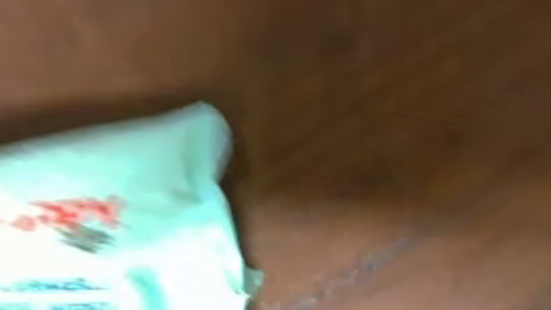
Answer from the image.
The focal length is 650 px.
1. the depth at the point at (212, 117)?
14.9 cm
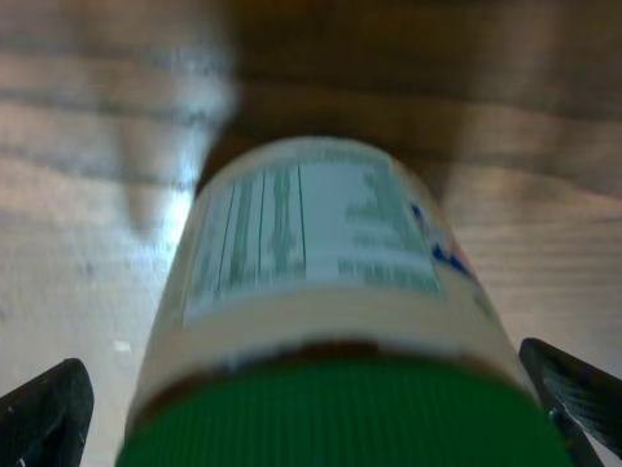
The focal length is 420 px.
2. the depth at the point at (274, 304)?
5.5 cm
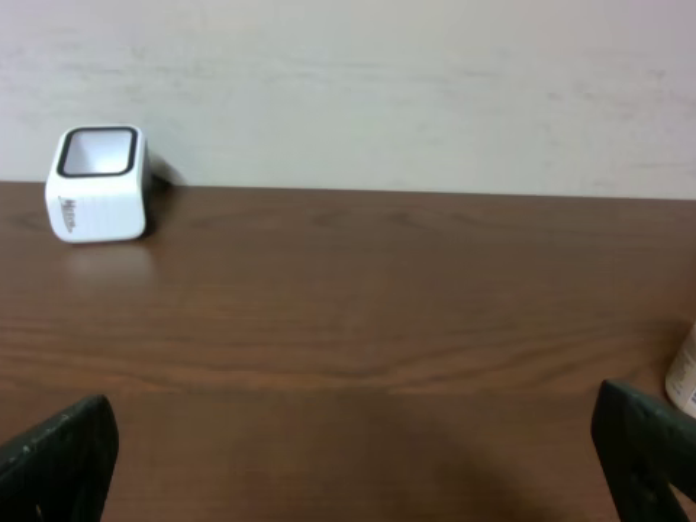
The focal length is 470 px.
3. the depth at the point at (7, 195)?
55.3 cm
